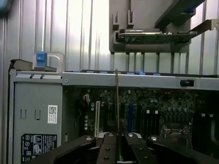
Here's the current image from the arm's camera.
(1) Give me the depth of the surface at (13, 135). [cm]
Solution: 18.7
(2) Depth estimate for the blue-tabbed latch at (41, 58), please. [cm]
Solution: 19.0
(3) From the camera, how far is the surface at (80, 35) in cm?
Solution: 34.4
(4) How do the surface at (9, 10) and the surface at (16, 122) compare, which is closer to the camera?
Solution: surface at (16, 122)
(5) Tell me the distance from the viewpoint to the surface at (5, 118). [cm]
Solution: 34.0
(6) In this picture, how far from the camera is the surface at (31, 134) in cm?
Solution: 18.8
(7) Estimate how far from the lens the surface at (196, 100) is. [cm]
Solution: 34.1
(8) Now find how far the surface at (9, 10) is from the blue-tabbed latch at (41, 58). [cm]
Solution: 26.2
